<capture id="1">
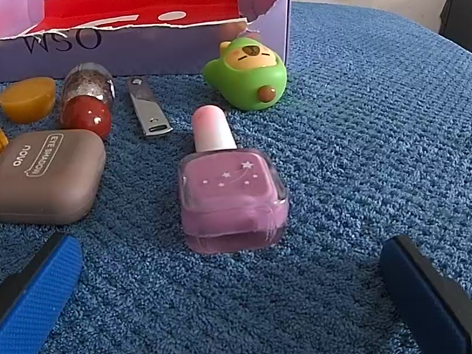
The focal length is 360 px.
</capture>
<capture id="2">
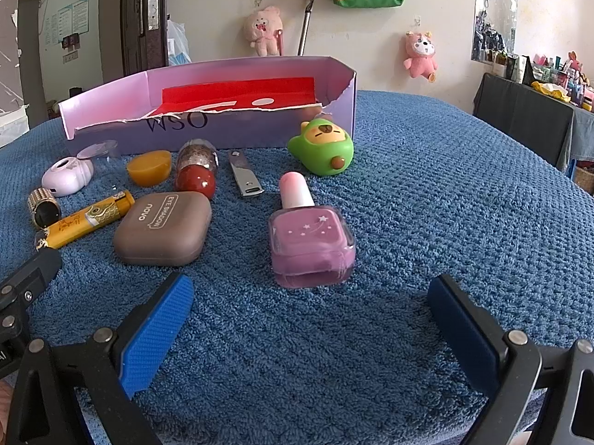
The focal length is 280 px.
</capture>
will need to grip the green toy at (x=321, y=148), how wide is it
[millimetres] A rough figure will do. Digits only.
43

